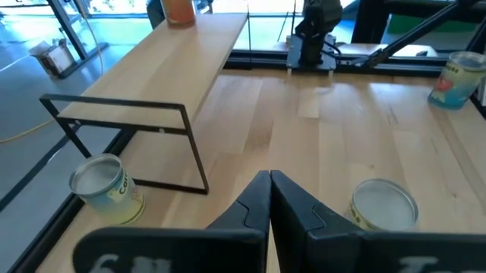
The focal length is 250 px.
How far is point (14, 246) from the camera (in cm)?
120.0
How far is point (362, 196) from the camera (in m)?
0.286
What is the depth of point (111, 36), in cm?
308.1
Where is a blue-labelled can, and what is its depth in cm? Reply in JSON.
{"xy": [102, 184], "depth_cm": 33.1}
